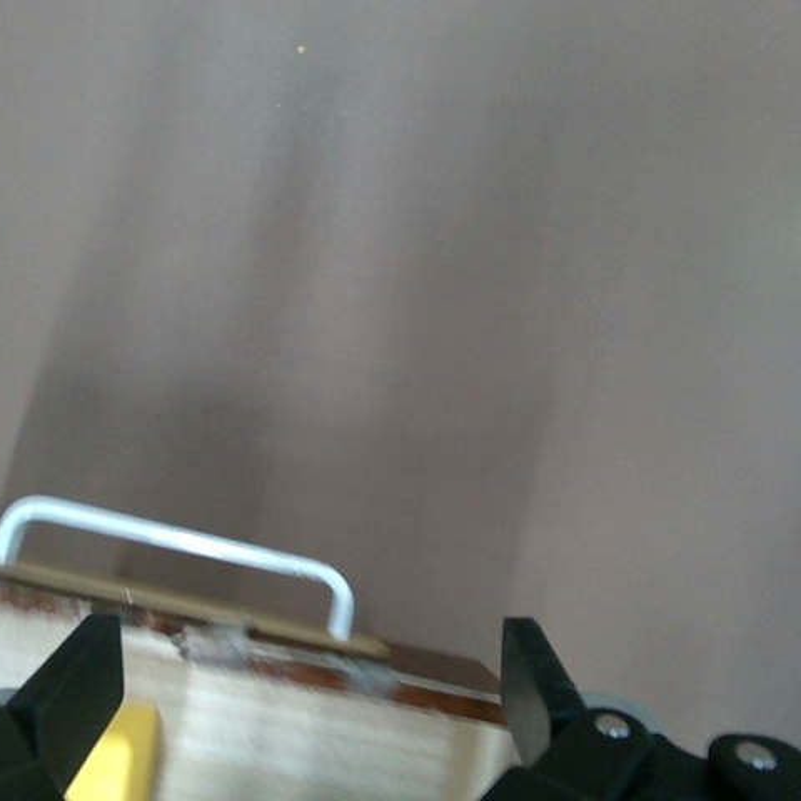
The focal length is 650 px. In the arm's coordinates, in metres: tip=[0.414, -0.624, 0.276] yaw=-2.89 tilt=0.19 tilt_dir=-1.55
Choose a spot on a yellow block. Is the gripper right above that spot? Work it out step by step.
Yellow block: at (119, 768)
Where the gripper would land: (321, 539)
Offset right in the picture ≈ -0.087 m
Offset up in the picture ≈ -0.081 m
Picture right, in the arm's axes = (cos(yaw), sin(yaw)) = (cos(-2.89), sin(-2.89)) = (-0.969, -0.249)
Picture up, in the arm's axes = (-sin(yaw), cos(yaw)) = (0.249, -0.969)
Move = offset right × picture right + offset up × picture up = -0.087 × (-0.969, -0.249) + (-0.081) × (0.249, -0.969) = (0.064, 0.100) m
Goal = tip + move = (0.414, -0.624) + (0.064, 0.100) = (0.478, -0.524) m
Length of the move = √(0.064² + 0.100²) = 0.119 m
Lined up (within 0.02 m)? 0.119 ≥ 0.02, so no
